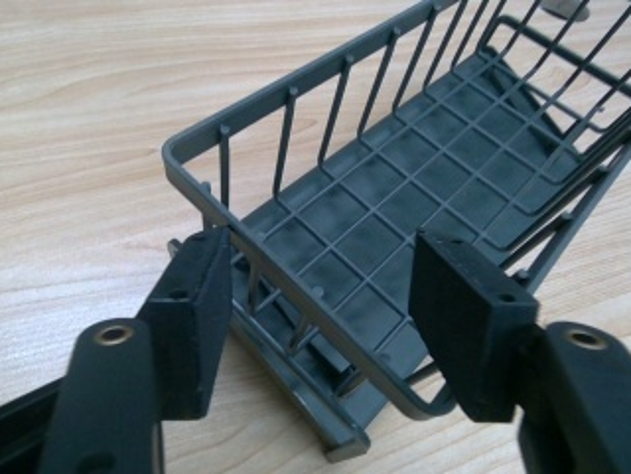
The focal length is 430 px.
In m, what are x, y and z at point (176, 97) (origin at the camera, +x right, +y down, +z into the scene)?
(-0.085, -0.085, 0.255)

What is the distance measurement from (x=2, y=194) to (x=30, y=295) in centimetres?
6.0

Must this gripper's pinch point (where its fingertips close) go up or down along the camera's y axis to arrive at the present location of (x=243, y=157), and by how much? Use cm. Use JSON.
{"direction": "up", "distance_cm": 5.2}

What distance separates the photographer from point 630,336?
22.9 centimetres

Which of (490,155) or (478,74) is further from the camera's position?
(478,74)

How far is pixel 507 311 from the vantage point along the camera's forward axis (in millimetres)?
71

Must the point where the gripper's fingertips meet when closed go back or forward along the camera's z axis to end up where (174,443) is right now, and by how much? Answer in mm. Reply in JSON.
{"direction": "forward", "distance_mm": 51}

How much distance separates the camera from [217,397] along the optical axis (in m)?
0.175

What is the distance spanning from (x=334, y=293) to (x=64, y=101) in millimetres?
194

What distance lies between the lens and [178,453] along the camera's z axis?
0.533 ft

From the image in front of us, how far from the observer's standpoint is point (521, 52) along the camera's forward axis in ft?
1.135

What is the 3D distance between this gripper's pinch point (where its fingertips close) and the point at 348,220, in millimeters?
93

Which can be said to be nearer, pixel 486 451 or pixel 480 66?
pixel 486 451

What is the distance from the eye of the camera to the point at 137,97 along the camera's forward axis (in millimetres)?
249

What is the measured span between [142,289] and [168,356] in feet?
0.437

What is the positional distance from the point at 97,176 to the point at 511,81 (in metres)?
0.247

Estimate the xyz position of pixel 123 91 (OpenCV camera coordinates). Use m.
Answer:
(-0.117, -0.088, 0.250)

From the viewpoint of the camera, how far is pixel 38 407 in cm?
5.9

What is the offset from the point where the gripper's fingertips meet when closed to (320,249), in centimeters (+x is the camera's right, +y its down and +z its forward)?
(0.1, -0.1, 7.9)

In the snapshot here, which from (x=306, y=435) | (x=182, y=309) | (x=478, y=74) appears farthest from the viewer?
(x=478, y=74)

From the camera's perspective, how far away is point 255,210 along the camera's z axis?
203 mm

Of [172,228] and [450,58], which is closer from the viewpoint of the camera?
[172,228]

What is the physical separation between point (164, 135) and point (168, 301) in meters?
0.194

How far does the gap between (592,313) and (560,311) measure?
0.69 inches

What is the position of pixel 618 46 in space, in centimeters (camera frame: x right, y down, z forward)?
(25.0, -15.8, 37.3)

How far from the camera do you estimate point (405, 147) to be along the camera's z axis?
234 mm

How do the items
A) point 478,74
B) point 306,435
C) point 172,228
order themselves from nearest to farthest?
point 306,435 → point 172,228 → point 478,74
